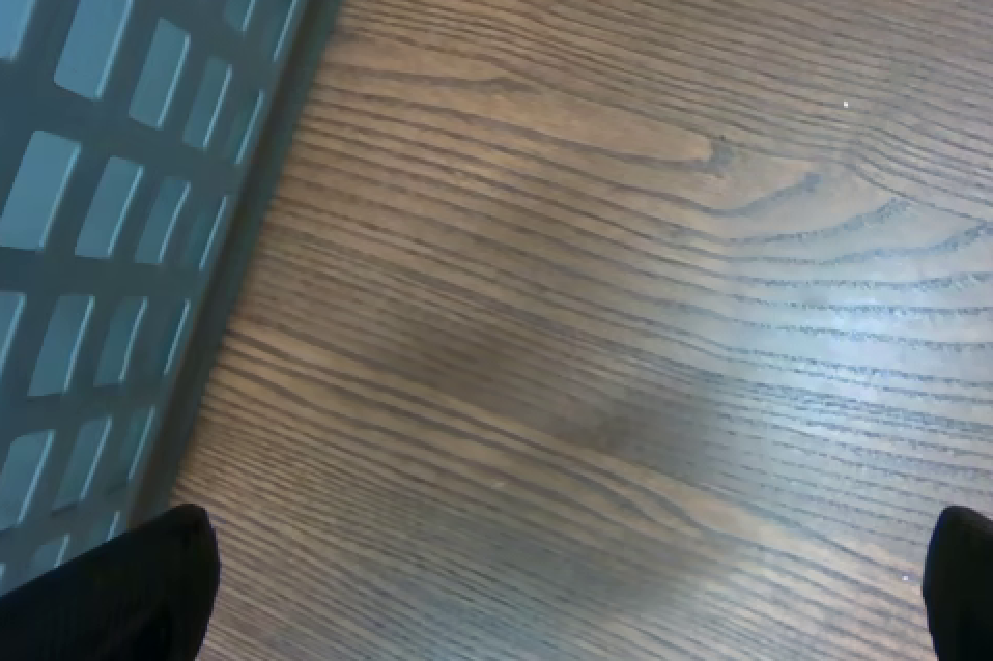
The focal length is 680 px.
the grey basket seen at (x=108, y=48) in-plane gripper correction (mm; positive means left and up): [102, 58]
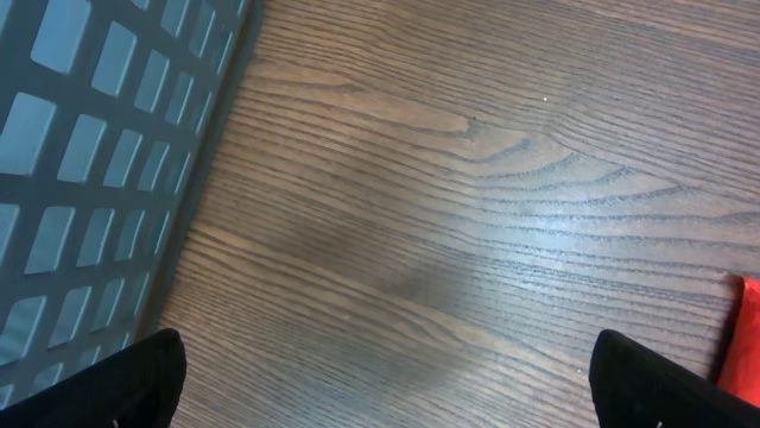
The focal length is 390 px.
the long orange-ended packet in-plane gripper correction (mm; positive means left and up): [-204, -103]
